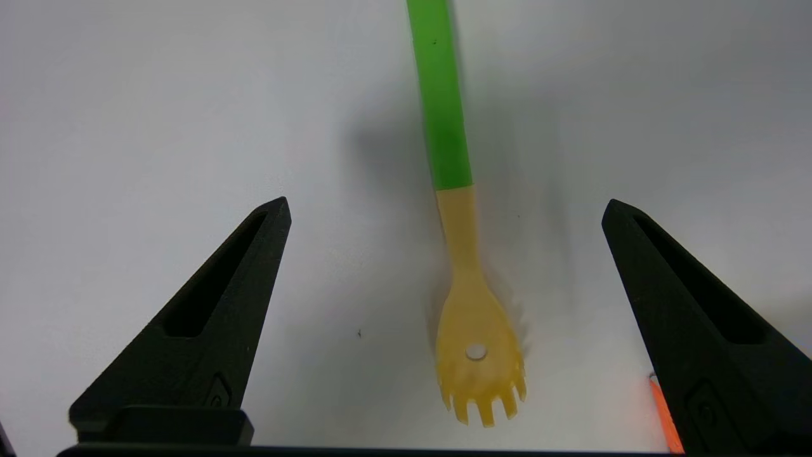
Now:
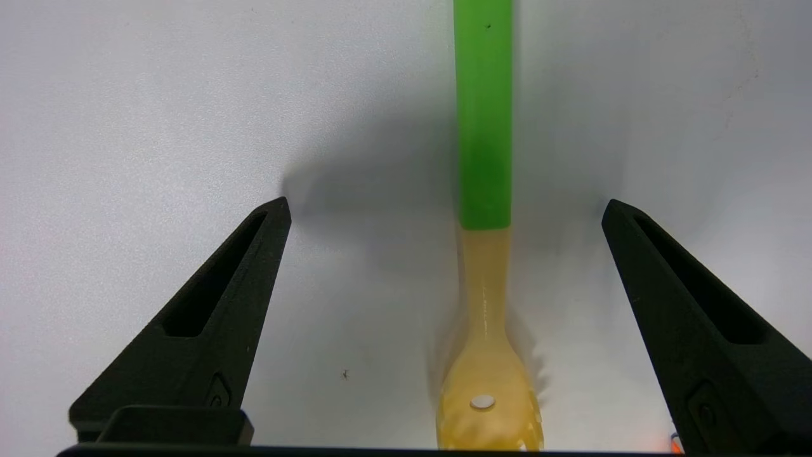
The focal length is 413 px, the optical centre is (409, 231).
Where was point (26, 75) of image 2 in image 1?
[123, 107]
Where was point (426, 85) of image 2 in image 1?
[399, 86]
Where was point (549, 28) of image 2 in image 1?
[483, 38]
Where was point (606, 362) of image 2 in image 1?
[577, 306]
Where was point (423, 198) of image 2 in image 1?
[406, 172]
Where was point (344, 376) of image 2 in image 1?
[356, 332]
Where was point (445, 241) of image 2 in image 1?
[427, 206]
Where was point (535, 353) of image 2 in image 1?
[514, 301]
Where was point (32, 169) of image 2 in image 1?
[121, 175]
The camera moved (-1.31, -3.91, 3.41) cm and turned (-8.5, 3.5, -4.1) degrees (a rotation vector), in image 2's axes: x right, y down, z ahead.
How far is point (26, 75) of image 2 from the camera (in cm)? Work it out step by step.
Same point in image 1: (123, 107)
Lens distortion: small
Corrected for the turn = (123, 107) rotated by (8.5, -3.5, 4.1) degrees = (77, 5)
Shift in y = 5 - 75 = -70 px
Pixels from centre = 5 - 231 = -226 px
Depth = (focal length * move down - pixels from centre * move ahead) / shift = (413 * (-3.91) - (-226) * 3.41) / (-70) = (-1614.83 - (-770.66)) / (-70) = -844.17 / (-70) = 12.1 cm
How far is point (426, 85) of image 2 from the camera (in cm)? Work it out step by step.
Same point in image 1: (399, 86)
Lens distortion: small
Corrected for the turn = (399, 86) rotated by (8.5, -3.5, 4.1) degrees = (386, 11)
Shift in y = 11 - 85 = -74 px
Pixels from centre = 11 - 231 = -220 px
Depth = (focal length * move down - pixels from centre * move ahead) / shift = (413 * (-3.91) - (-220) * 3.41) / (-74) = (-1614.83 - (-750.2)) / (-74) = -864.63 / (-74) = 11.7 cm
